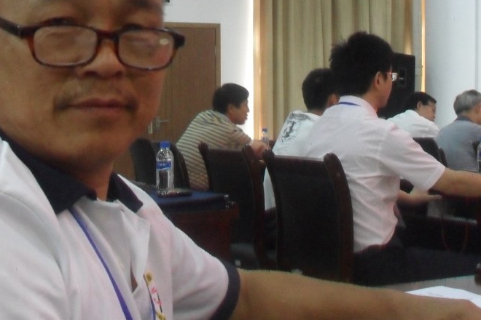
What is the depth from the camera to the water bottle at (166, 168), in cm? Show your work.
Edge pixels: (164, 141), (165, 195)
Actual size across the view ~ 18.6 cm
Size in the image = sqrt((165 - 164)**2 + (195 - 141)**2) = 54 px
Focal length ~ 750 px
Distance = focal length * actual size / size in the image = 750 * 18.6 / 54 = 258.3 cm
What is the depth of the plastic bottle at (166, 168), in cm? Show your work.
Edge pixels: (164, 141), (165, 195)
Actual size across the view ~ 18.7 cm
Size in the image = sqrt((165 - 164)**2 + (195 - 141)**2) = 54 px
Distance = focal length * actual size / size in the image = 750 * 18.7 / 54 = 259.7 cm
